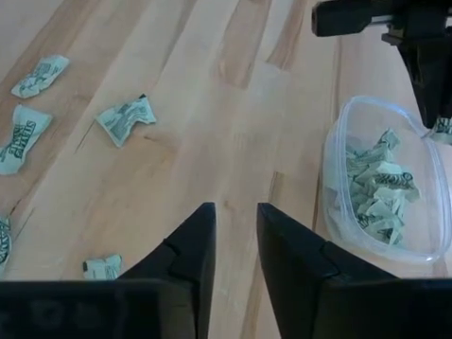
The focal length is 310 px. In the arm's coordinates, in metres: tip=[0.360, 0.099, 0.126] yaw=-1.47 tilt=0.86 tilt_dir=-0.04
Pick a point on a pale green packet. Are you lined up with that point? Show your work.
Pale green packet: at (2, 162)
Spot straight below the gripper: (198, 276)
Error right in the image ≈ -0.150 m
Error up in the image ≈ 0.074 m
Image right, in the arm's axes = (cos(yaw), sin(yaw)) = (cos(-1.47), sin(-1.47)) = (0.101, -0.995)
Image up, in the arm's axes = (-sin(yaw), cos(yaw)) = (0.995, 0.101)
Move = error right × image right + error up × image up = -0.150 × (0.101, -0.995) + 0.074 × (0.995, 0.101) = (0.058, 0.157) m
New position = tip + move = (0.360, 0.099) + (0.058, 0.157) = (0.418, 0.256) m
Length of the move = √(0.058² + 0.157²) = 0.167 m
Lined up (within 0.02 m)? 0.167 ≥ 0.02, so no
